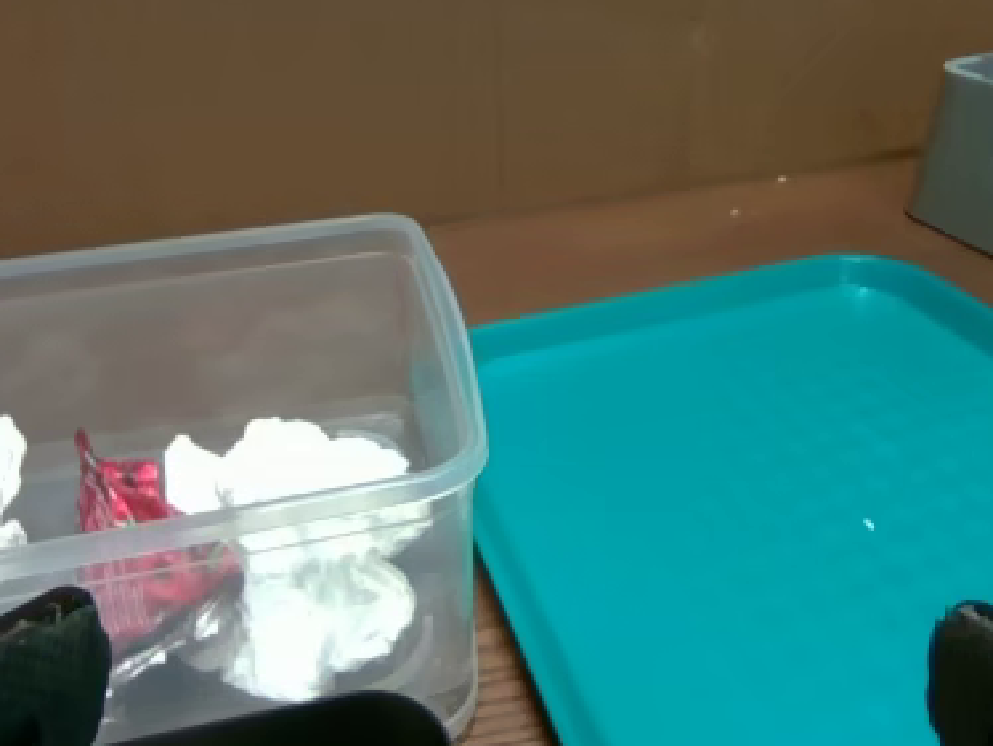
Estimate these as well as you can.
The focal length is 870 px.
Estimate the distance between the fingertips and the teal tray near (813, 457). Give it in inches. 12.3 inches
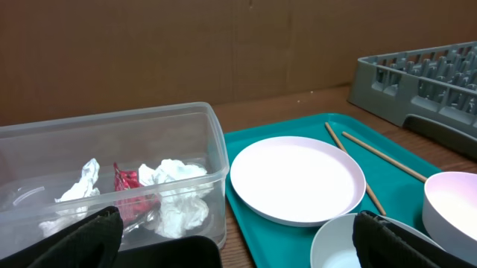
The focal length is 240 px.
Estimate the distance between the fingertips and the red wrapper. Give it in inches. 6.3 inches
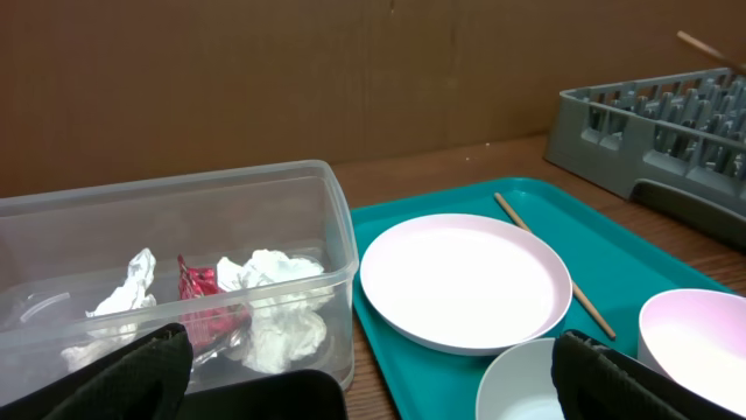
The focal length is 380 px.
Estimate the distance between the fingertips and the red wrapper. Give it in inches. 6.4 inches
